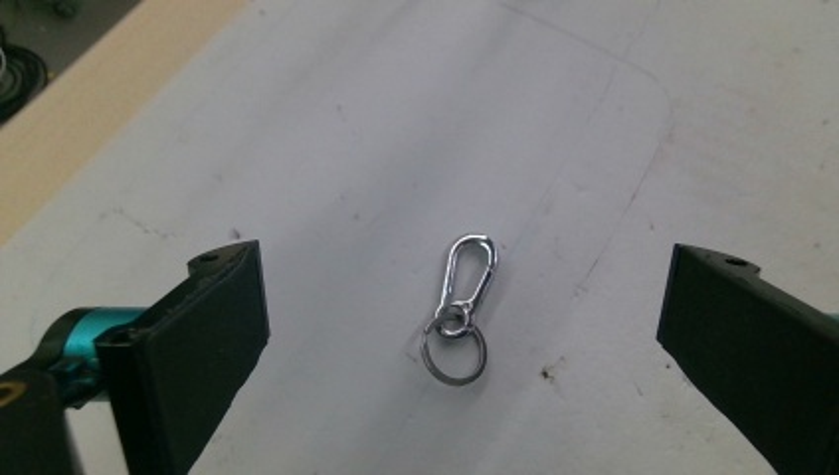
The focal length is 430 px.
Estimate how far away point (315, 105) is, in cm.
22.3
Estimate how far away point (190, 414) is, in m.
0.065
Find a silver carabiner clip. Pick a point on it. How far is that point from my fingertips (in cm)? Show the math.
Where the fingertips would meet: at (458, 261), depth ~ 11.2 cm
Silver carabiner clip: at (456, 311), depth ~ 18.4 cm
Forward = object depth - fingertip depth = 18.4 - 11.2 = 7.2 cm
Right of the fingertips ~ 0.6 cm
Down from the fingertips ~ 2.6 cm
Straight-line distance = sqrt(forward**2 + right**2 + down**2) = sqrt(7.2**2 + 0.6**2 + 2.6**2) = 7.7 cm
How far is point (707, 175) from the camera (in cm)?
20.6
